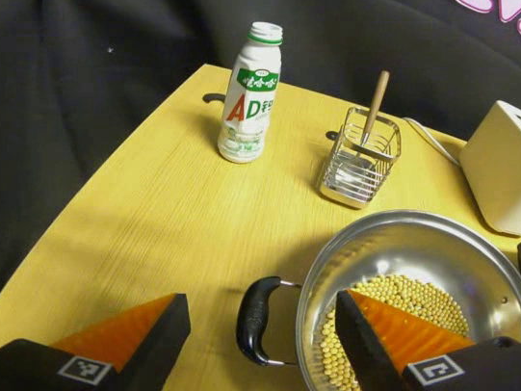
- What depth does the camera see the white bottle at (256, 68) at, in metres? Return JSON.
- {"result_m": 0.338}
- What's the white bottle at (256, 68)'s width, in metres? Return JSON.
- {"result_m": 0.056}
